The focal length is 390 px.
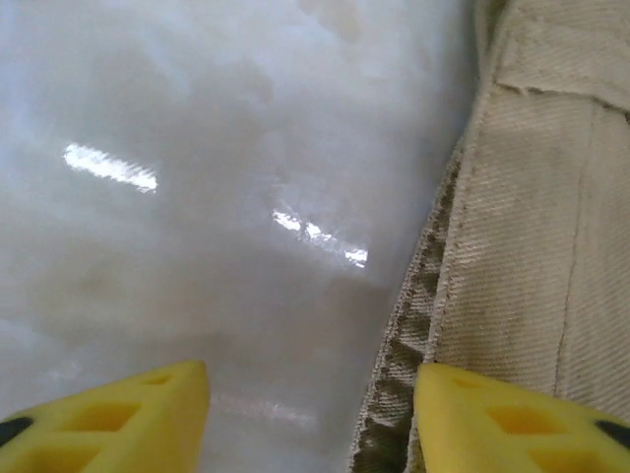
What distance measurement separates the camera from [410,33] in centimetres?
10.9

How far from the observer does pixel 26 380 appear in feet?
0.323

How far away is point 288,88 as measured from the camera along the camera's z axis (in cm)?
10.4

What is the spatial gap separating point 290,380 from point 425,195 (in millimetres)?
68

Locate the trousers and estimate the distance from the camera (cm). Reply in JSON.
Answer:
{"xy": [552, 197], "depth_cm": 10.9}

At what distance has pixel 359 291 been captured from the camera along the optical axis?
0.380ft

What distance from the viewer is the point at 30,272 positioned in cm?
9.6

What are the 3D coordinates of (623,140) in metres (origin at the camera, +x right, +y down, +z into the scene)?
(0.097, -0.030, 0.117)

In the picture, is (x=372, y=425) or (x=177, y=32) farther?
(x=372, y=425)

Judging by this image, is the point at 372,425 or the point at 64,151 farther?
the point at 372,425

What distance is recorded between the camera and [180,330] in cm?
10.5

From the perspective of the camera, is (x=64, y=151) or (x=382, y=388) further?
(x=382, y=388)

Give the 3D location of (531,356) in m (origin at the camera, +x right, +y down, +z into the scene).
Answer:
(0.061, 0.032, 0.105)

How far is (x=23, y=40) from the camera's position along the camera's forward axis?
0.293 feet

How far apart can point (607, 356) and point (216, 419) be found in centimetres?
11.7

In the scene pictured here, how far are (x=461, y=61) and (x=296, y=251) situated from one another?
0.243 ft

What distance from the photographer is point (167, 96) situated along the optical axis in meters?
0.097

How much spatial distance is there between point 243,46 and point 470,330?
0.095m
